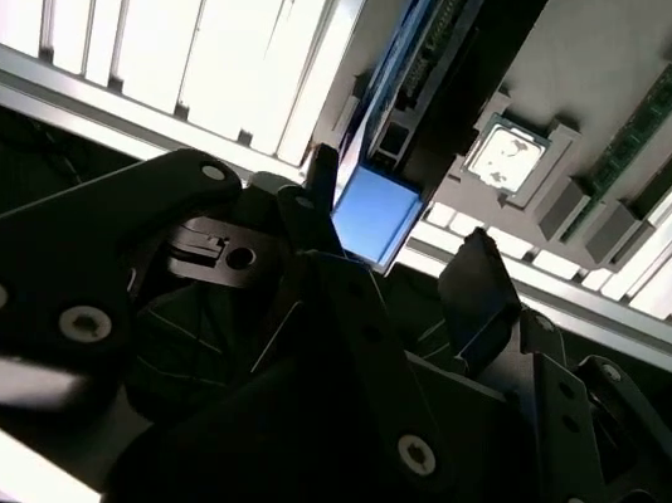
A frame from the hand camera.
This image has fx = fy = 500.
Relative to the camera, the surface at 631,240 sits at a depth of 284 millimeters.
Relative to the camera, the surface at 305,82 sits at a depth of 282 millimeters.
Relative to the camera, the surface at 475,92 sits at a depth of 126 millimeters.
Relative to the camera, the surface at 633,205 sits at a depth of 290 millimeters.
